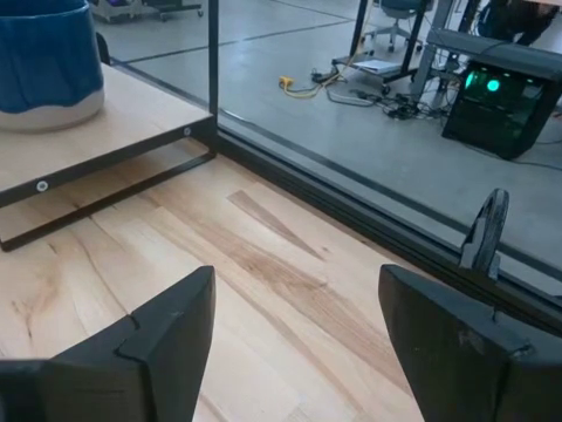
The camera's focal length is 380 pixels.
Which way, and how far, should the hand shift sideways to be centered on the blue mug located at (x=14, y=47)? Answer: Left: 0.187 metres.
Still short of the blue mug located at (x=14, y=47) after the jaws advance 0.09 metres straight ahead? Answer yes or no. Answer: Yes.
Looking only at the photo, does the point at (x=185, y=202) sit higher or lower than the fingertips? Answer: Higher.
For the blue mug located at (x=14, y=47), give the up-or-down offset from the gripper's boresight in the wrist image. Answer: Up: 0.072 metres.
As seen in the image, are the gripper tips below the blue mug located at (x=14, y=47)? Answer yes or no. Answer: Yes.
